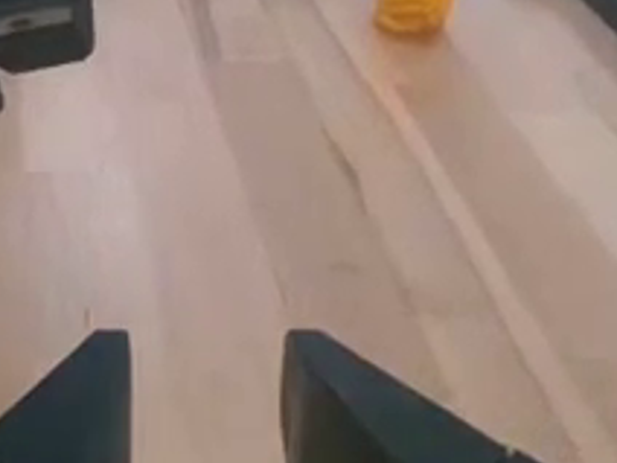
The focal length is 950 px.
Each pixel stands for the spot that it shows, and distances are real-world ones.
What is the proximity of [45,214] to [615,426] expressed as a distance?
22.2cm

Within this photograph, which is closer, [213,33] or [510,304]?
[510,304]

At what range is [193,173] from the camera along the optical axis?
409 mm

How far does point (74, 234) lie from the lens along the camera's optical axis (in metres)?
0.368

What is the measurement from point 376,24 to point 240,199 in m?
0.177

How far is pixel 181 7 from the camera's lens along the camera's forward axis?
51.8cm

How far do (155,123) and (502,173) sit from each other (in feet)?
0.513

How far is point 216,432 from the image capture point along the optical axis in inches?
12.13

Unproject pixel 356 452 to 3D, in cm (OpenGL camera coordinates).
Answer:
(0.4, -1.9, -8.3)

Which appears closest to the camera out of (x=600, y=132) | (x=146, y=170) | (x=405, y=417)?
(x=405, y=417)

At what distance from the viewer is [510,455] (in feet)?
0.259

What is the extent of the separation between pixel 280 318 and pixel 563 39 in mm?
279

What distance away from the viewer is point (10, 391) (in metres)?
0.304

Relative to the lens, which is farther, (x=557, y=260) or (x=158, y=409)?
(x=557, y=260)

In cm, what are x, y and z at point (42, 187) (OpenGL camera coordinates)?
(-11.2, 1.8, -38.6)

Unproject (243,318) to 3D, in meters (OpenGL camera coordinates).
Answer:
(-0.025, -0.032, -0.349)

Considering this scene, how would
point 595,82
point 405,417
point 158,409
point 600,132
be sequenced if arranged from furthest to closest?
point 595,82
point 600,132
point 158,409
point 405,417

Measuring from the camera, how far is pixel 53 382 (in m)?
0.086

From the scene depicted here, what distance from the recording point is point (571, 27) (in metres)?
0.561

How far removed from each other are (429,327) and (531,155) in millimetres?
130

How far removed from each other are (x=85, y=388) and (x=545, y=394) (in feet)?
0.929

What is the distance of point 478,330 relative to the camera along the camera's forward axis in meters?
0.364

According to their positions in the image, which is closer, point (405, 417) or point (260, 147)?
point (405, 417)
